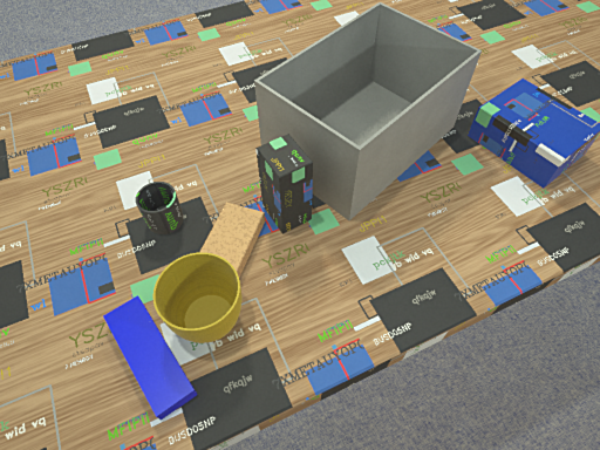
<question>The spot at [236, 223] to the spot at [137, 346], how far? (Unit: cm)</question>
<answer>14.0</answer>
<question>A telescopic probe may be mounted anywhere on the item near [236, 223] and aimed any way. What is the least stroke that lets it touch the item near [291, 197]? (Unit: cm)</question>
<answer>0.7</answer>
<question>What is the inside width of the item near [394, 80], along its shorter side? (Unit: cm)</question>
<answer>12.3</answer>
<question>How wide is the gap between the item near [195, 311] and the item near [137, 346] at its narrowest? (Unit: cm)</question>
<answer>1.2</answer>
